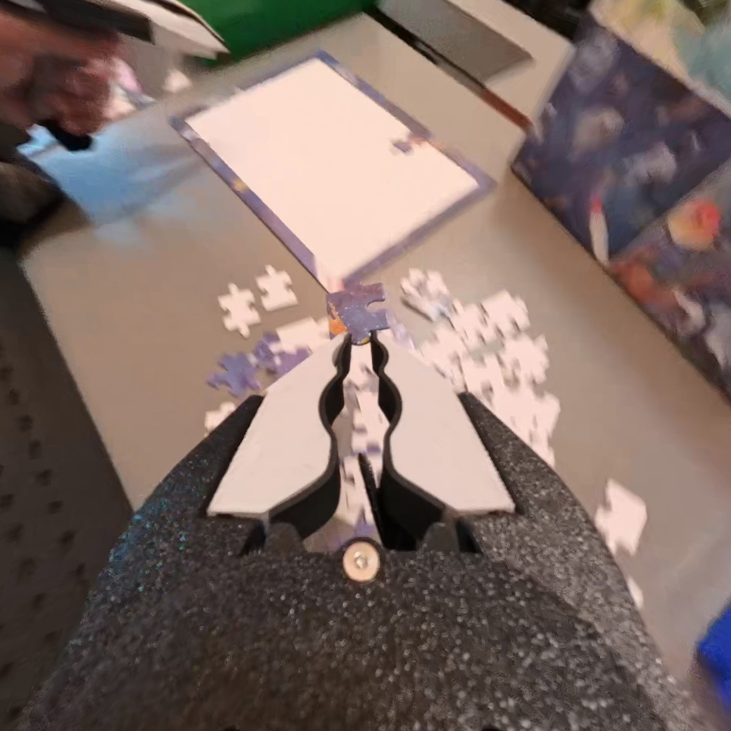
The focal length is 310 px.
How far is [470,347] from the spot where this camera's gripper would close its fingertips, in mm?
132

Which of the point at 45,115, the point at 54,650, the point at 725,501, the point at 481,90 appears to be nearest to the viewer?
the point at 54,650

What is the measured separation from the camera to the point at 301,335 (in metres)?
0.253

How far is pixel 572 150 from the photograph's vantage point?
0.269m

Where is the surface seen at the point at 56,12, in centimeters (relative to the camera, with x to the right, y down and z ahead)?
(-19.7, -22.5, 19.5)

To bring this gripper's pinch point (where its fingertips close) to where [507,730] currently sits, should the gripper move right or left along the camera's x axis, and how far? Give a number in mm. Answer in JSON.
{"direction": "right", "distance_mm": 18}

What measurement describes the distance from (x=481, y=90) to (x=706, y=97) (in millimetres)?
256

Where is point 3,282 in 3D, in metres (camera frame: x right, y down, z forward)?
(-0.290, -0.066, 0.246)

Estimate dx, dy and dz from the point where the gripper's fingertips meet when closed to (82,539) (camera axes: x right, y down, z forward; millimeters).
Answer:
(-168, 119, 31)

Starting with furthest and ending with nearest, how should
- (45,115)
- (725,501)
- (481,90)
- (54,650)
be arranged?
1. (481,90)
2. (45,115)
3. (725,501)
4. (54,650)

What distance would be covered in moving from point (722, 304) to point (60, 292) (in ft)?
1.726

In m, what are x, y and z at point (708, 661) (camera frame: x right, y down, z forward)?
(0.202, 0.174, 0.180)

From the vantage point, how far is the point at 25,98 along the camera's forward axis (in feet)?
0.784

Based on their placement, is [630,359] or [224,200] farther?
[224,200]

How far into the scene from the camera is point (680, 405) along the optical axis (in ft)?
0.781

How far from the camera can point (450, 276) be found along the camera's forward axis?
27.7cm

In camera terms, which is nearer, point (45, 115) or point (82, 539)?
point (82, 539)

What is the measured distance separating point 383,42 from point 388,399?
526mm

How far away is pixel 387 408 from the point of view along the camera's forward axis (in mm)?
109

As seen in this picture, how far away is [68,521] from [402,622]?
240 millimetres

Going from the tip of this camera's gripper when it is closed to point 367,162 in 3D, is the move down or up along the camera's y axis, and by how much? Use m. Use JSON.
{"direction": "up", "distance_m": 0.200}

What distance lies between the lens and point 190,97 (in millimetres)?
357

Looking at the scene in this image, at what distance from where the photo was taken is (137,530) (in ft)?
0.196

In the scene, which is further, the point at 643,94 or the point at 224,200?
the point at 224,200

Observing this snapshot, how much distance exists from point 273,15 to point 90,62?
0.839 feet

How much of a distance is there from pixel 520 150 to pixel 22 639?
1.701 feet

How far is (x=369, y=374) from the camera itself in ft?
0.795
